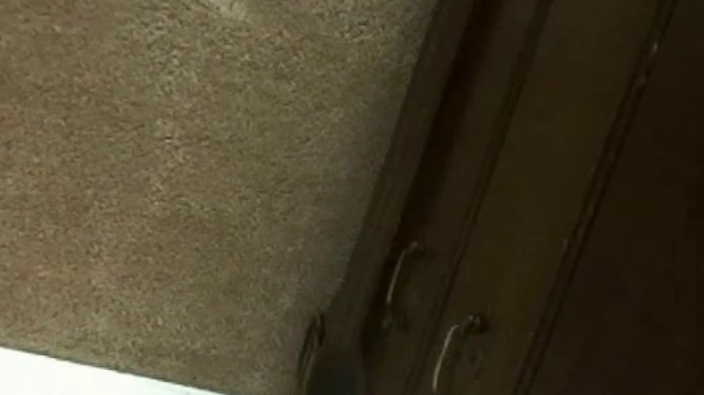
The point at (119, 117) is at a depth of 34.7 inches.
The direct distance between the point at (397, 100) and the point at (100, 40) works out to 10.4 inches.
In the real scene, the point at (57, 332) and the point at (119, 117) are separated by 8.2 inches, point to point.
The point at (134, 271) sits 36.0 inches from the camera.
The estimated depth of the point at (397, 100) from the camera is 36.0 inches.
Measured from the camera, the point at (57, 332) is 36.1 inches away.
